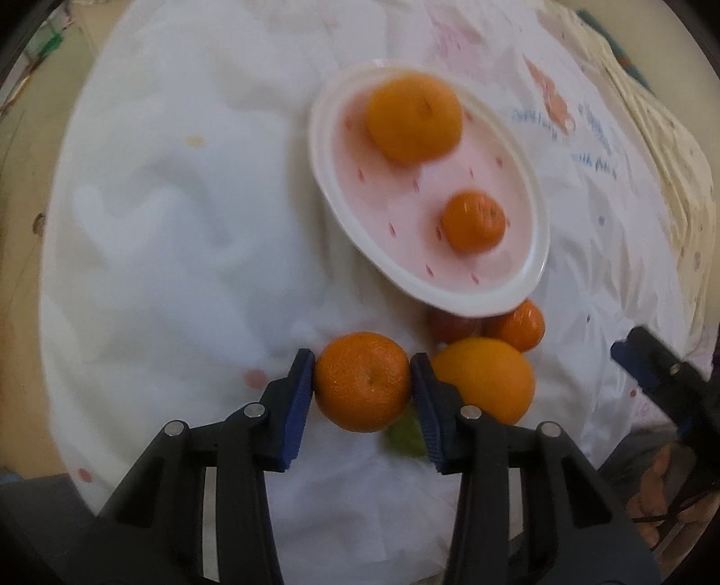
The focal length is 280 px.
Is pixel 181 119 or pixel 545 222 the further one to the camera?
pixel 545 222

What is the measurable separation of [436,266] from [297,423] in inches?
4.93

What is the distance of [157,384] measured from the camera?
9.6 centimetres

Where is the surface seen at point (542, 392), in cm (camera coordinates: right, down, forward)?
(14.6, 8.3, 17.8)

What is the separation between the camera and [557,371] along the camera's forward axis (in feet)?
0.59

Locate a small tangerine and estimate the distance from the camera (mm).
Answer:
(473,222), 155 mm

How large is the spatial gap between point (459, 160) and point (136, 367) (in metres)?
0.25

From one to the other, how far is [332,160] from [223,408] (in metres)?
0.14

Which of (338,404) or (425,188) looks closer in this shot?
(338,404)

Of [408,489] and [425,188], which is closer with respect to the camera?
[408,489]

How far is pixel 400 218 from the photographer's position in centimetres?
16.9

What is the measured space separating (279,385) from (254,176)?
0.11 meters

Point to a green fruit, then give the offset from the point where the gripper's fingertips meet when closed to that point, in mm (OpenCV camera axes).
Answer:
(405, 434), offset (24, 45, 5)

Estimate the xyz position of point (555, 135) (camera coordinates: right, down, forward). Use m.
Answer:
(0.224, -0.177, 0.225)

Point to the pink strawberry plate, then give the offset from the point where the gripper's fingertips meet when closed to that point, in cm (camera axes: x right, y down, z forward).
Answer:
[536, 252], offset (13.7, -6.3, 5.5)

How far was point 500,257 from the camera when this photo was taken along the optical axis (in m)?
0.19

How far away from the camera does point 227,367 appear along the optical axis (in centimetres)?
11.5

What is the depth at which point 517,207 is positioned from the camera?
203mm

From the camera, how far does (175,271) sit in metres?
0.11

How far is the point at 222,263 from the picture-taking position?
121 millimetres
